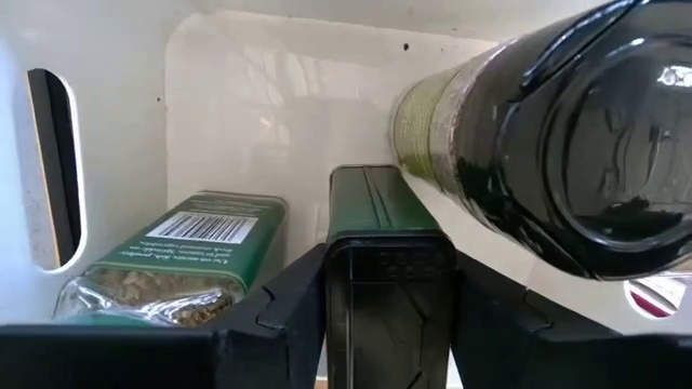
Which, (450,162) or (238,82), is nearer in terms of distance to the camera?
(450,162)

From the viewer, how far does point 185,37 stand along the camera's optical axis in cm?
14.1

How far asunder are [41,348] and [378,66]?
13.9 cm

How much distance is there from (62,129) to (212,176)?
2.31 inches

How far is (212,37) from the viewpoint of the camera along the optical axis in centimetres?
14.2

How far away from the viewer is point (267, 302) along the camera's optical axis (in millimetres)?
67

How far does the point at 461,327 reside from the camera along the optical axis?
0.08 m

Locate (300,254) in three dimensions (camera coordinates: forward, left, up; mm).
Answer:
(164, 23, -26)

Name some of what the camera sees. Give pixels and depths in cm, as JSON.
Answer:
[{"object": "green-labelled jar", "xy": [185, 259], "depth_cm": 9.0}, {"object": "big dark-lidded jar", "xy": [562, 141], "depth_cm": 4.7}, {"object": "green-lidded jar", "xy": [377, 205], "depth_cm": 9.9}]

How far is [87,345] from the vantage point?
1.39 inches

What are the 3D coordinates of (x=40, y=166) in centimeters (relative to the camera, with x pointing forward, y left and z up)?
(9.6, 8.6, 0.9)

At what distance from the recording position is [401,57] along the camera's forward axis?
147 mm

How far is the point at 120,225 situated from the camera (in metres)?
0.13

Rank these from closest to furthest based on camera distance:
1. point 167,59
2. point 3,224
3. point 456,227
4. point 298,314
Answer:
point 298,314
point 3,224
point 167,59
point 456,227

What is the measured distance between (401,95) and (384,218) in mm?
81

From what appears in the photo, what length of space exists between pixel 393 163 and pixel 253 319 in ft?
0.35

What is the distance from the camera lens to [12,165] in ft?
0.29

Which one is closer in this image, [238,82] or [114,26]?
[114,26]
